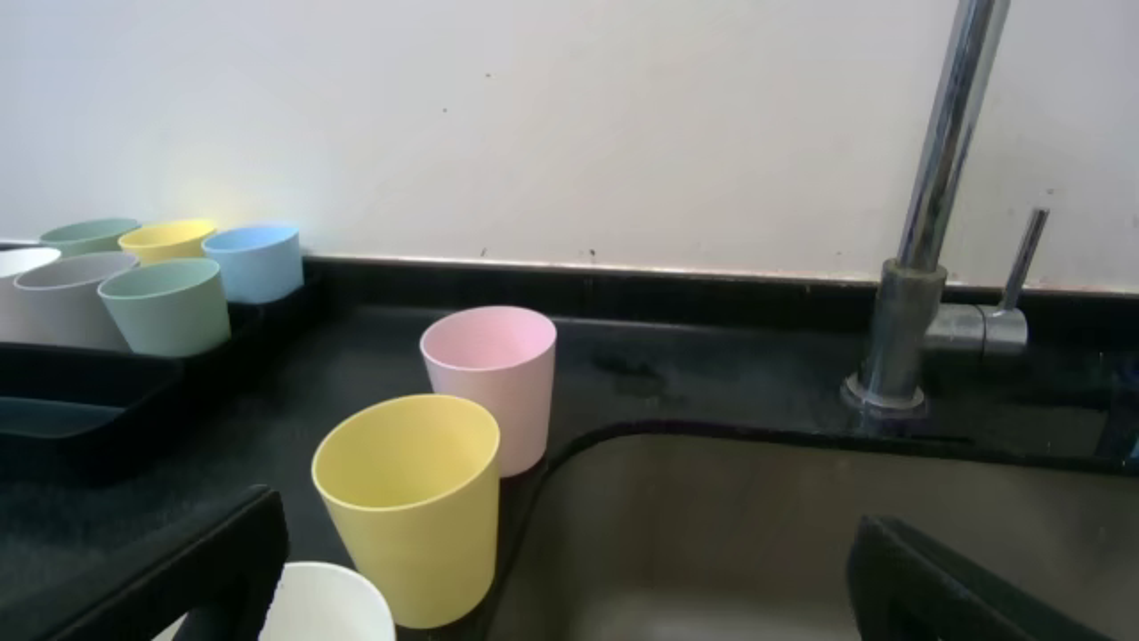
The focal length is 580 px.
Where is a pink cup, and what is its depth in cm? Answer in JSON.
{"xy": [488, 346], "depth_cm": 36.7}
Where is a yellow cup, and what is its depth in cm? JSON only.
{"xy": [404, 469], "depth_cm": 28.2}
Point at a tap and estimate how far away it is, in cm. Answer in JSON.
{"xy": [915, 326], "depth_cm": 36.9}
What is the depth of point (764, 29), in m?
0.415
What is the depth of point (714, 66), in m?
0.432
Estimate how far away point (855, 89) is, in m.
0.421
